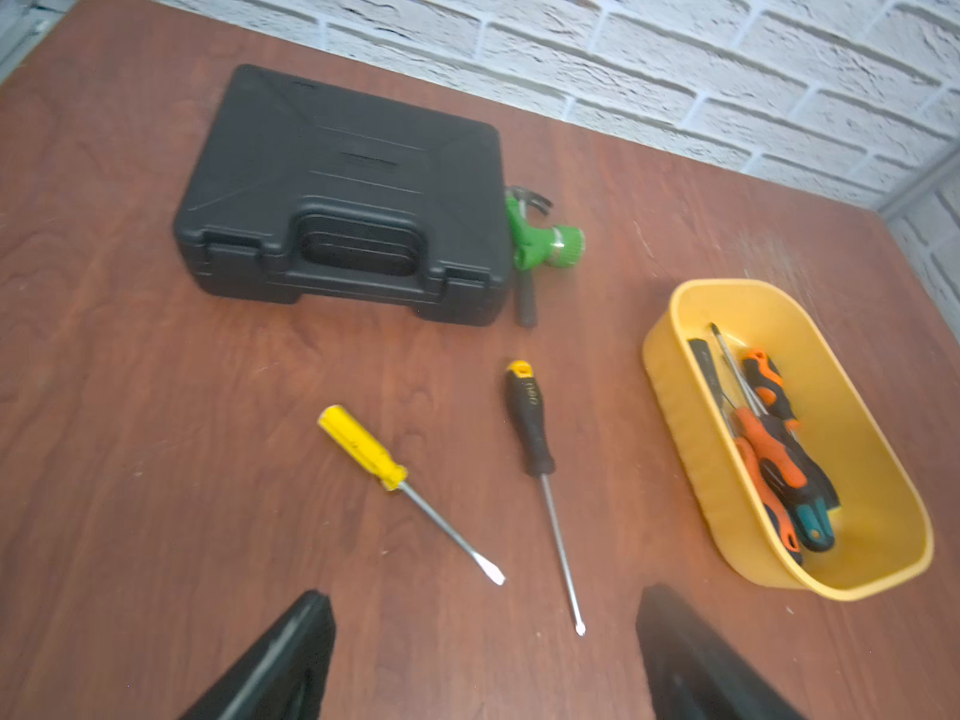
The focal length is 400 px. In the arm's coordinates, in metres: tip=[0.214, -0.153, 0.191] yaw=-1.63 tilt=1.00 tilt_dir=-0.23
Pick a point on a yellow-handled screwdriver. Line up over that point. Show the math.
Yellow-handled screwdriver: at (362, 450)
Spot straight below the gripper: (410, 604)
Offset right in the image ≈ -0.042 m
Offset up in the image ≈ 0.087 m
Image right, in the arm's axes = (cos(yaw), sin(yaw)) = (cos(-1.63), sin(-1.63)) = (-0.059, -0.998)
Image up, in the arm's axes = (-sin(yaw), cos(yaw)) = (0.998, -0.059)
Move = offset right × image right + offset up × image up = -0.042 × (-0.059, -0.998) + 0.087 × (0.998, -0.059) = (0.089, 0.037) m
New position = tip + move = (0.214, -0.153) + (0.089, 0.037) = (0.303, -0.116) m
Distance to move = √(0.089² + 0.037²) = 0.096 m
Already lined up (within 0.02 m)? 0.096 ≥ 0.02, so no
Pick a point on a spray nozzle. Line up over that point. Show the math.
Spray nozzle: at (536, 240)
Spot straight below the gripper: (410, 604)
Offset right in the image ≈ 0.083 m
Offset up in the image ≈ 0.274 m
Image right, in the arm's axes = (cos(yaw), sin(yaw)) = (cos(-1.63), sin(-1.63)) = (-0.059, -0.998)
Image up, in the arm's axes = (-sin(yaw), cos(yaw)) = (0.998, -0.059)
Move = offset right × image right + offset up × image up = 0.083 × (-0.059, -0.998) + 0.274 × (0.998, -0.059) = (0.269, -0.099) m
New position = tip + move = (0.214, -0.153) + (0.269, -0.099) = (0.483, -0.252) m
Distance to move = √(0.269² + (-0.099)²) = 0.287 m
Already lined up (within 0.02 m)? 0.287 ≥ 0.02, so no
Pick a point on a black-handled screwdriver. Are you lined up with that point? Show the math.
Black-handled screwdriver: at (531, 423)
Spot straight below the gripper: (410, 604)
Offset right in the image ≈ 0.079 m
Offset up in the image ≈ 0.115 m
Image right, in the arm's axes = (cos(yaw), sin(yaw)) = (cos(-1.63), sin(-1.63)) = (-0.059, -0.998)
Image up, in the arm's axes = (-sin(yaw), cos(yaw)) = (0.998, -0.059)
Move = offset right × image right + offset up × image up = 0.079 × (-0.059, -0.998) + 0.115 × (0.998, -0.059) = (0.110, -0.086) m
New position = tip + move = (0.214, -0.153) + (0.110, -0.086) = (0.324, -0.239) m
Distance to move = √(0.110² + (-0.086)²) = 0.140 m
Lined up (within 0.02 m)? 0.140 ≥ 0.02, so no
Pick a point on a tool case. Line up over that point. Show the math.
Tool case: at (346, 188)
Spot straight below the gripper: (410, 604)
Offset right in the image ≈ -0.081 m
Offset up in the image ≈ 0.261 m
Image right, in the arm's axes = (cos(yaw), sin(yaw)) = (cos(-1.63), sin(-1.63)) = (-0.059, -0.998)
Image up, in the arm's axes = (-sin(yaw), cos(yaw)) = (0.998, -0.059)
Move = offset right × image right + offset up × image up = -0.081 × (-0.059, -0.998) + 0.261 × (0.998, -0.059) = (0.265, 0.065) m
New position = tip + move = (0.214, -0.153) + (0.265, 0.065) = (0.479, -0.088) m
Distance to move = √(0.265² + 0.065²) = 0.273 m
Already lined up (within 0.02 m)? 0.273 ≥ 0.02, so no
